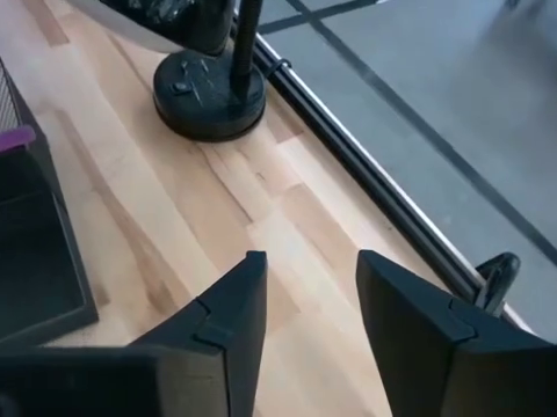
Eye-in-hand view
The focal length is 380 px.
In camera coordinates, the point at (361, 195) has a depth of 1.4 ft.
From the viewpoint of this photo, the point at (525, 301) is 4.7 ft away.
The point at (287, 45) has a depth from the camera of 6.4 ft.
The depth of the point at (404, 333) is 0.3 ft.
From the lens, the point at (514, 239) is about 5.1 ft away.
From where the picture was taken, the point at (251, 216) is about 1.2 ft away.
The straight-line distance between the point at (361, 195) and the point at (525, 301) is 4.5 ft.
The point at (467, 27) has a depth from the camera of 7.7 ft.
